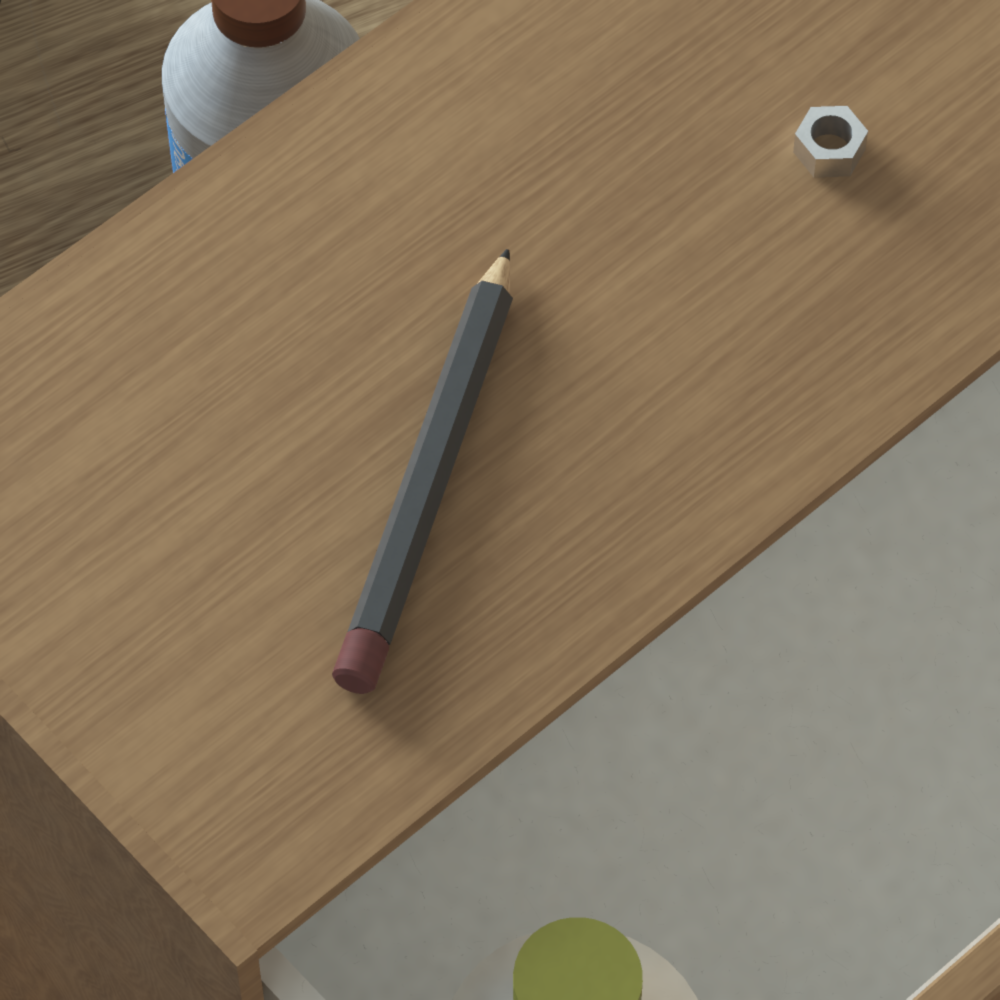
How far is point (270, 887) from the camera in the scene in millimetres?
943

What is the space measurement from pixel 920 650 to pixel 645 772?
87mm

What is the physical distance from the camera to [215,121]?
4.334 ft

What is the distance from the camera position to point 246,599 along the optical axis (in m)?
0.980

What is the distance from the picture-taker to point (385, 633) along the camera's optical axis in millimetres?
966

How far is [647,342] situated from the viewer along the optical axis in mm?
1016

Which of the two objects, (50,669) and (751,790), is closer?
(50,669)

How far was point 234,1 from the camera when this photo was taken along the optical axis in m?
1.295

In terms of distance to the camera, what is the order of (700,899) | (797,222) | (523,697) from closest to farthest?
1. (523,697)
2. (797,222)
3. (700,899)

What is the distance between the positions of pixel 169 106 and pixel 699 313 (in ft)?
1.179

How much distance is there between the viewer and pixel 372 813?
952mm

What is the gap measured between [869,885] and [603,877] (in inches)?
2.86

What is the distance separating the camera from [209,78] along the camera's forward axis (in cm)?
131.7

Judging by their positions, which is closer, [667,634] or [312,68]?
[667,634]

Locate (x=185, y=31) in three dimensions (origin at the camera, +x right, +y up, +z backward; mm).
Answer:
(-102, 153, -1336)

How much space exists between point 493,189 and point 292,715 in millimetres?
156

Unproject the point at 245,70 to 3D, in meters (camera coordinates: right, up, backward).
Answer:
(-0.081, 0.137, -1.310)
